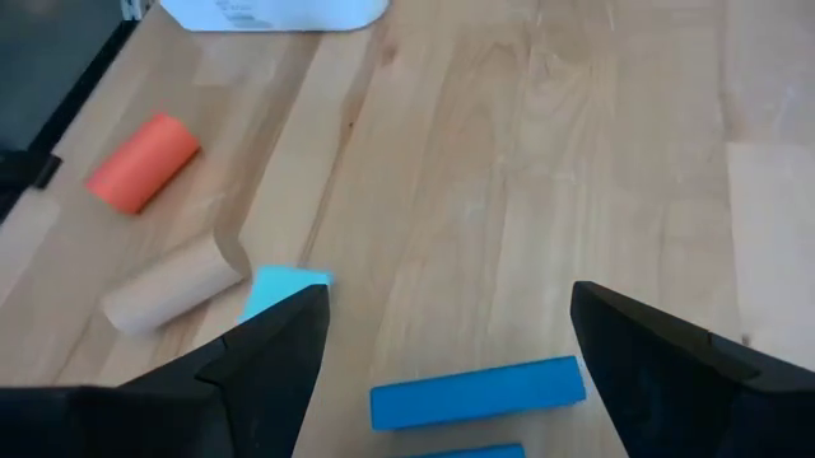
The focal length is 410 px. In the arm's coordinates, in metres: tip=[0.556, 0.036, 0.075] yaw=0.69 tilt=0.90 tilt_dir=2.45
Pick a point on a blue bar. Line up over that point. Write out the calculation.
Blue bar: at (478, 393)
Spot straight below the gripper: (477, 360)
Gap right in the picture ≈ 0.001 m
Gap up in the picture ≈ -0.015 m
Picture right, in the arm's axes = (cos(yaw), sin(yaw)) = (cos(0.69), sin(0.69)) = (0.771, 0.637)
Picture up, in the arm's axes = (-sin(yaw), cos(yaw)) = (-0.637, 0.771)
Move = gap right · picture right + gap up · picture up = 0.001 · (0.771, 0.637) + (-0.015) · (-0.637, 0.771) = (0.010, -0.011) m
Target = tip + move = (0.556, 0.036) + (0.010, -0.011) = (0.566, 0.025) m
Distance to move = √(0.010² + (-0.011)²) = 0.015 m
Lined up already (within 0.02 m)? 0.015 < 0.02, so yes
